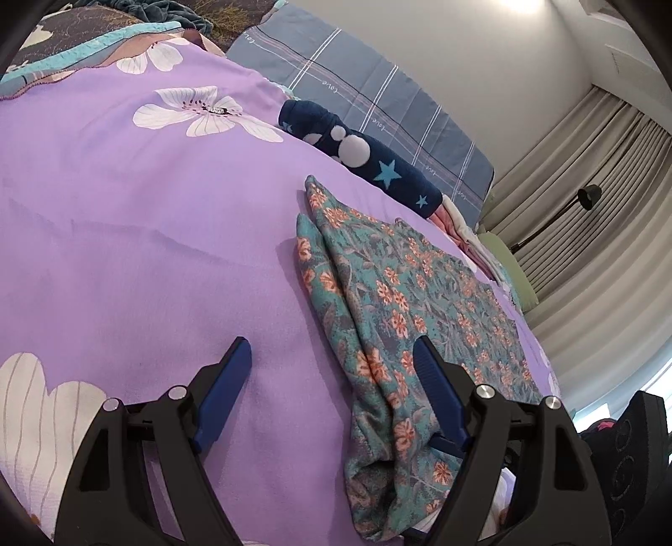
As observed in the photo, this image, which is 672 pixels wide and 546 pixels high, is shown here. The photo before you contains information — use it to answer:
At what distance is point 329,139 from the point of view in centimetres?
42.8

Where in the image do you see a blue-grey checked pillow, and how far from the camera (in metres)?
[356,85], 0.815 metres

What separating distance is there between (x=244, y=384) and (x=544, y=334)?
156.6 cm

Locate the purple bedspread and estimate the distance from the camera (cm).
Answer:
(147, 231), 11.4 cm

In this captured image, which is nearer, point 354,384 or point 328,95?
point 354,384

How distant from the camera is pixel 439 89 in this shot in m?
1.034

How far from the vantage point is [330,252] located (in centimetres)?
17.0

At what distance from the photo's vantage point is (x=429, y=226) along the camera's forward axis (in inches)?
18.70

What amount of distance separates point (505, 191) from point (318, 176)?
5.849 feet

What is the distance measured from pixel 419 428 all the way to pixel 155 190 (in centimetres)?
22.1

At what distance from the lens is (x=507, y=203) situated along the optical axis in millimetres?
1447

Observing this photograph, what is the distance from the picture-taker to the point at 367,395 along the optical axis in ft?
0.369

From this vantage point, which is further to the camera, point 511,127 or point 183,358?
point 511,127

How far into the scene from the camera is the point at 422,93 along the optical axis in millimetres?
954

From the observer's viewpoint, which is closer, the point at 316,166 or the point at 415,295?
the point at 415,295

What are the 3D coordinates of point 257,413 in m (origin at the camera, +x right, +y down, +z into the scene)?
(-0.032, 0.059, 0.094)

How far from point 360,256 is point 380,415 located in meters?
0.118

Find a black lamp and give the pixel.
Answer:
(587,197)

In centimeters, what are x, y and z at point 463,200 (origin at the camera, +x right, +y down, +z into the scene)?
(69.1, -39.1, 122.6)

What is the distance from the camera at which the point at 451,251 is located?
450 mm
